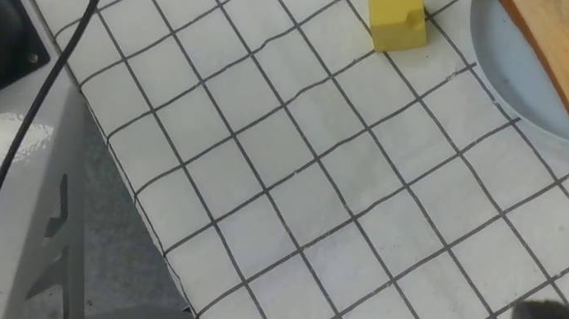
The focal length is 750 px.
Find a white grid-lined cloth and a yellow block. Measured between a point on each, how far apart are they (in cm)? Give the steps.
White grid-lined cloth: pixel (363, 210), depth ≈ 47.6 cm
Yellow block: pixel (396, 4), depth ≈ 48.5 cm
Gap in the image plane ≈ 13.5 cm
Depth gap = 48.5 - 47.6 = 0.9 cm
Straight-line distance = √(gap in the image plane² + depth gap²) = √(13.5² + 0.9²) = 13.5 cm
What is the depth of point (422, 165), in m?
0.480
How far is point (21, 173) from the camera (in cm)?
54.5
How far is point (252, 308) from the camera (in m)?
0.466
